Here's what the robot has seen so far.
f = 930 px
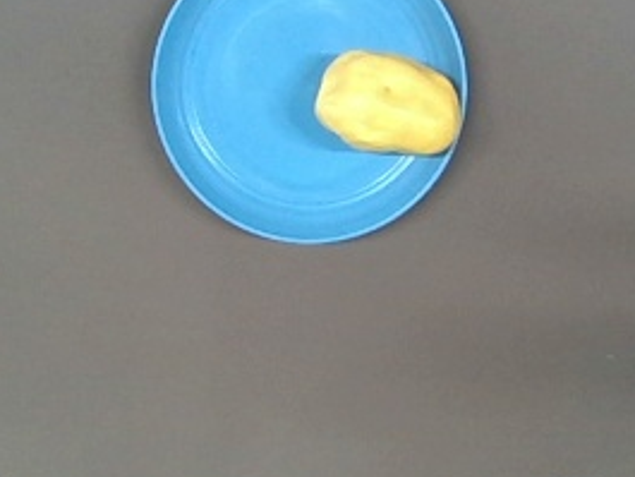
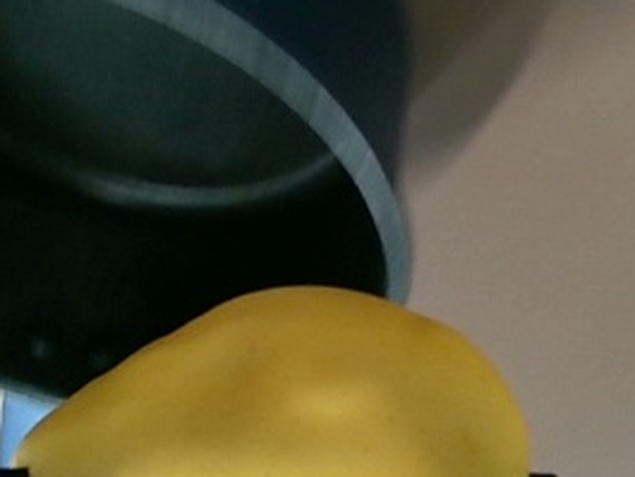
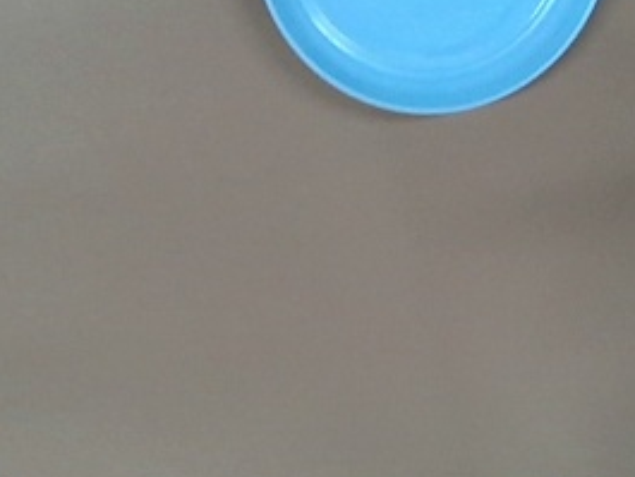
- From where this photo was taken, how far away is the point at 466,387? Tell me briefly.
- Looks like 62.2 cm.
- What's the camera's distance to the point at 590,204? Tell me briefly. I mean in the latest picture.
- It's roughly 57.3 cm from the lens.
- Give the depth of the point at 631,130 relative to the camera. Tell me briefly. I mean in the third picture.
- Around 55.5 cm.
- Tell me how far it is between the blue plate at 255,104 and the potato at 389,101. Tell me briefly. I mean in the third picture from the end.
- approx 9.9 cm
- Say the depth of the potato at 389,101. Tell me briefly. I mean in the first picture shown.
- The camera is 54.9 cm from the potato at 389,101.
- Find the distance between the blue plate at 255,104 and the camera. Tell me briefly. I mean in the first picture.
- Estimated at 60.2 cm.
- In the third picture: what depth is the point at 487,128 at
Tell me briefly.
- 56.1 cm from the camera.
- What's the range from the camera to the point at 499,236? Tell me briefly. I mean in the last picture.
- That's 58.4 cm.
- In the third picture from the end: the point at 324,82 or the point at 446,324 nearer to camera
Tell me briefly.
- The point at 324,82, I think.
